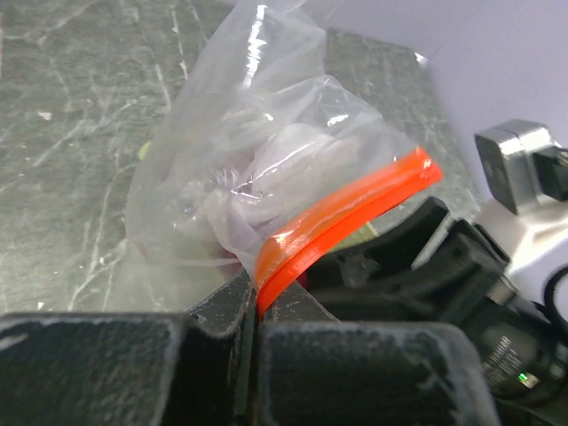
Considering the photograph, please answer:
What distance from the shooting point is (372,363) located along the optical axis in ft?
0.106

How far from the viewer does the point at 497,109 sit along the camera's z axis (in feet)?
2.473

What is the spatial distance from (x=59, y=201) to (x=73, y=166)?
0.154 feet

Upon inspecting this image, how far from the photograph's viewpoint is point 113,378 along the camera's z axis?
36 millimetres

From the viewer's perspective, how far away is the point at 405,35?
81.8 centimetres

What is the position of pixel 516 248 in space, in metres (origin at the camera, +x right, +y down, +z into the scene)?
(0.109, 0.015, 0.162)

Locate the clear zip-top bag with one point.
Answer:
(226,151)

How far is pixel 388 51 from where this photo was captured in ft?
2.671

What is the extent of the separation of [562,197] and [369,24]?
739 mm

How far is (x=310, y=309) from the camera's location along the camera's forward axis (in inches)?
3.34

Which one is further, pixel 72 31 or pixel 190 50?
pixel 190 50

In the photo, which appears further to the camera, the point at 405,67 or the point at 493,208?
the point at 405,67

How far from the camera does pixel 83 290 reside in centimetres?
35.2

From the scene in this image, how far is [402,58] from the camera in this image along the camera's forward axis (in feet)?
2.733

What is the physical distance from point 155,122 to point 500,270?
0.439 metres

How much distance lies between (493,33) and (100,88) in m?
0.797

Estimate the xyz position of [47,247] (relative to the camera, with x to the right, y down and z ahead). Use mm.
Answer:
(-241, 33, 352)
